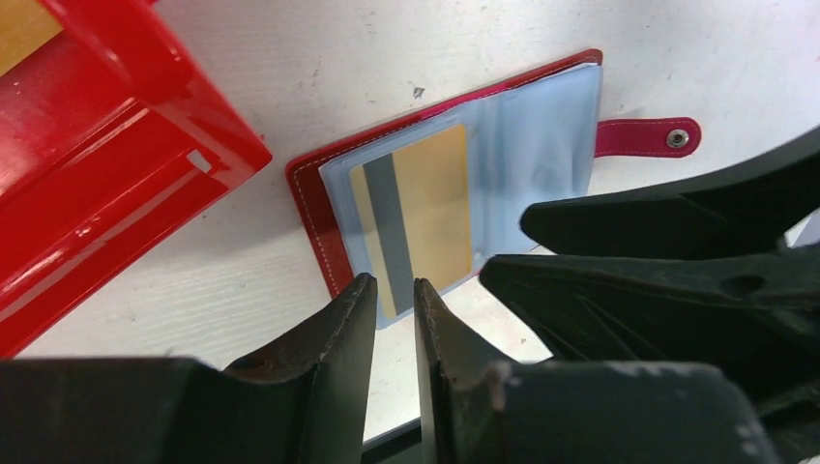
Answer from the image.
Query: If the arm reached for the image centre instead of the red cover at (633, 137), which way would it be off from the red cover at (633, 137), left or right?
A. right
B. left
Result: B. left
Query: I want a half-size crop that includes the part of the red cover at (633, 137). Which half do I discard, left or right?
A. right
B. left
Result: B. left
